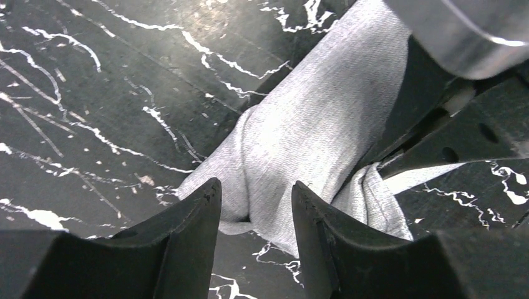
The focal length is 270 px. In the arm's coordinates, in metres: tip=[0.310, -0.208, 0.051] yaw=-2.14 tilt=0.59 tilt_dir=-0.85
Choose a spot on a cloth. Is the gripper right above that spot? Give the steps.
Cloth: pixel (302, 137)
Where the gripper would land: (251, 175)
Gap right in the image ~ 0.033 m
Gap up in the image ~ 0.020 m
Image right, in the arm's axes = (cos(yaw), sin(yaw)) = (cos(-2.14), sin(-2.14)) = (-0.539, -0.842)
Image up, in the arm's axes = (-sin(yaw), cos(yaw)) = (0.842, -0.539)
Move = gap right * image right + gap up * image up = 0.033 * (-0.539, -0.842) + 0.020 * (0.842, -0.539) = (-0.001, -0.039) m
Goal = tip + move = (0.310, -0.208) + (-0.001, -0.039) = (0.309, -0.247) m
Distance to move = sqrt((-0.001)**2 + (-0.039)**2) = 0.039 m
Lined up (within 0.02 m)? 0.039 >= 0.02, so no
